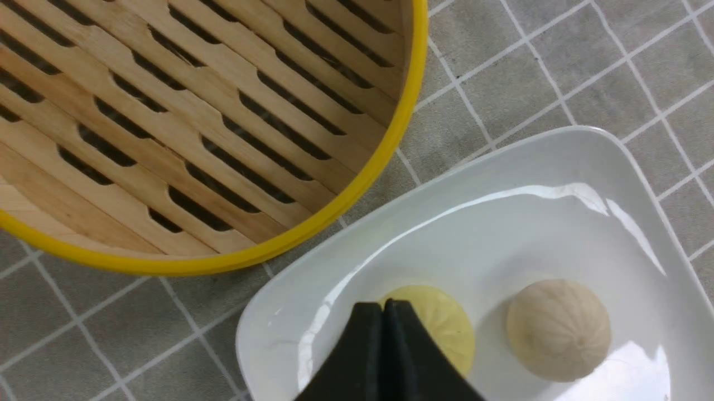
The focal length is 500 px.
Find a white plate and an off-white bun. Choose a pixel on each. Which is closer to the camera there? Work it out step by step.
White plate: at (541, 213), depth: about 28.5 cm
Off-white bun: at (559, 319), depth: about 24.8 cm
Comparison: 24.8 < 28.5
Closer: off-white bun
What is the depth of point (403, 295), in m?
0.26
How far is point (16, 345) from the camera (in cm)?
26.5
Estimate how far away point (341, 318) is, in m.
0.27
